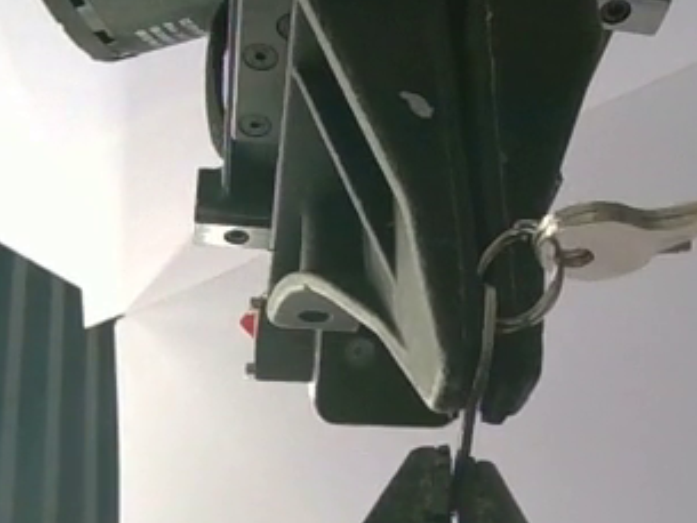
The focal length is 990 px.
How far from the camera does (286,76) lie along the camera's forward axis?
19.8 centimetres

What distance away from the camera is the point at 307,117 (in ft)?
0.620

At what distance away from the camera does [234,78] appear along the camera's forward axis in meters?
0.204

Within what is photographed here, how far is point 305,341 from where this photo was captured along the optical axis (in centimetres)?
27.8

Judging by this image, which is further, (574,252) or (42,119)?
(42,119)

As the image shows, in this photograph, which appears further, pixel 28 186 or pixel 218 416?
pixel 218 416

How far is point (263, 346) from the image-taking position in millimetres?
279

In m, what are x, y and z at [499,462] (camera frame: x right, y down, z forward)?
(0.131, 0.174, 0.839)

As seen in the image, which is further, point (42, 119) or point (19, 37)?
point (42, 119)

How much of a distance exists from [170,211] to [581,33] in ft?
2.883

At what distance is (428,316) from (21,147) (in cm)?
84.6

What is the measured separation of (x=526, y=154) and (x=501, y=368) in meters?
0.033

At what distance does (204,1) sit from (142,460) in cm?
87.7

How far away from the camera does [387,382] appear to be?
0.273 metres

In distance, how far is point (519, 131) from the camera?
14.4 cm

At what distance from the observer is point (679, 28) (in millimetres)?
932

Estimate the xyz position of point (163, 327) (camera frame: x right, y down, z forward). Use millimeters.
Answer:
(-206, 78, 1155)
